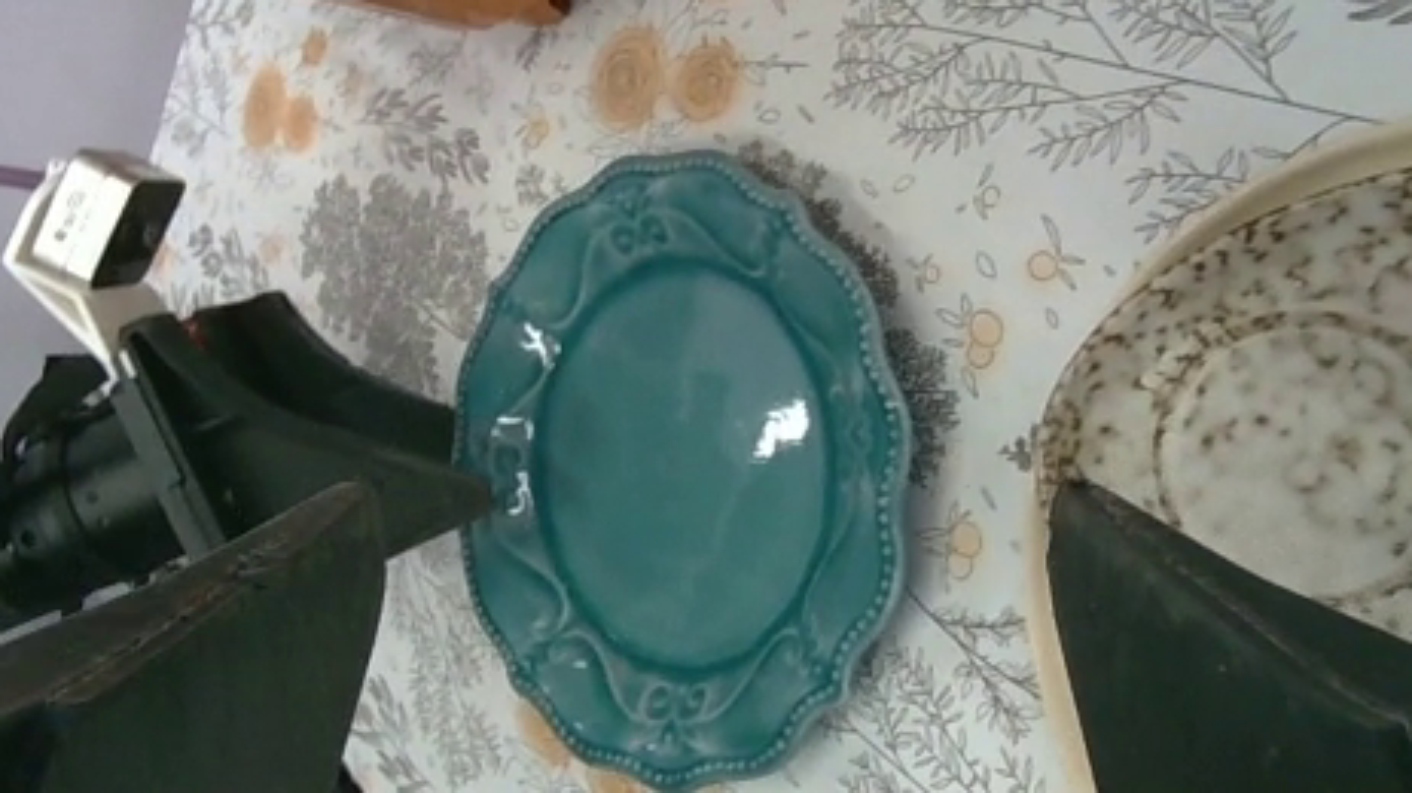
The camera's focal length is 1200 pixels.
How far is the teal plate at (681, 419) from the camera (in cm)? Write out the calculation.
Actual span ≈ 19.9 cm
Edges: (660, 159), (711, 782)
Apparent span = √((711 − 660)² + (782 − 159)²) = 625 px
Depth = focal length × actual span / apparent span = 1200 × 19.9 / 625 = 38.2 cm
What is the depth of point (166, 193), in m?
0.42
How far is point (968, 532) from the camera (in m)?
0.34
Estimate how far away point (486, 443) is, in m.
0.45
